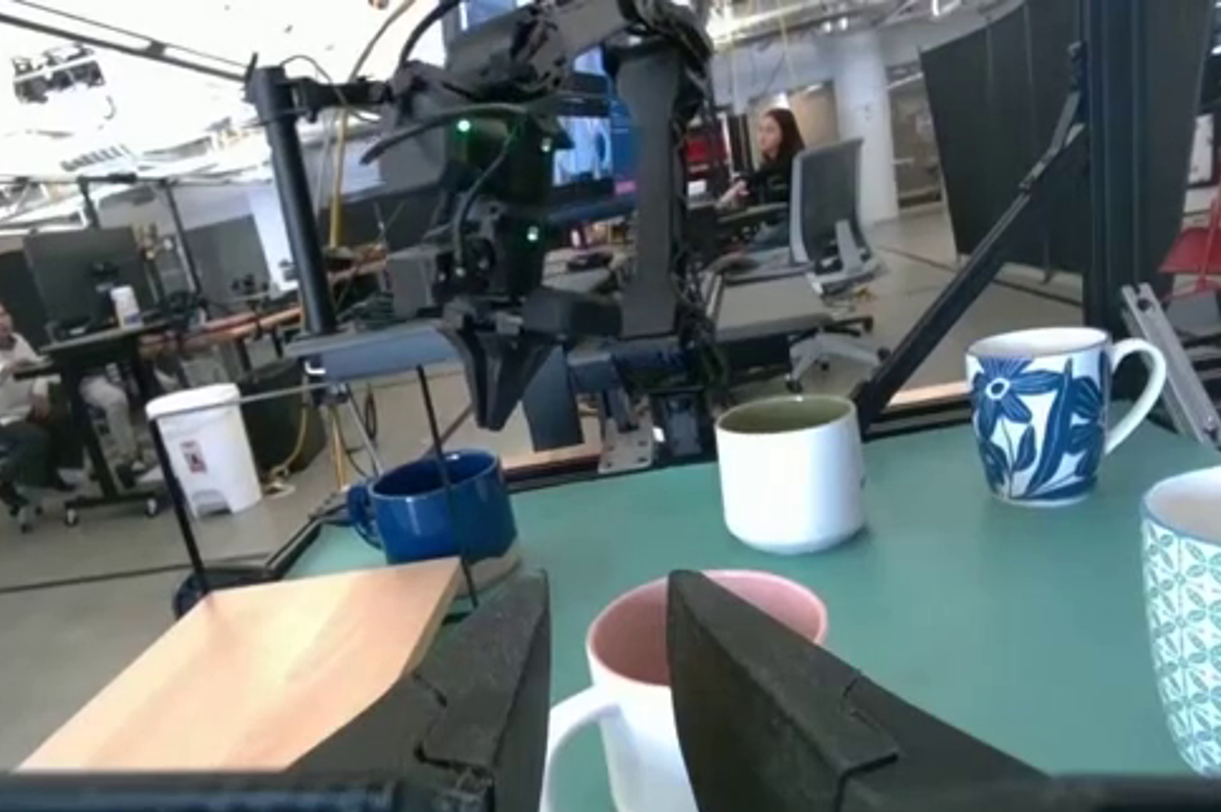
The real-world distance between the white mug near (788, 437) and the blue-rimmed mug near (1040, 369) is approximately 16 cm.
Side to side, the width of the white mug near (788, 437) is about 9 cm.
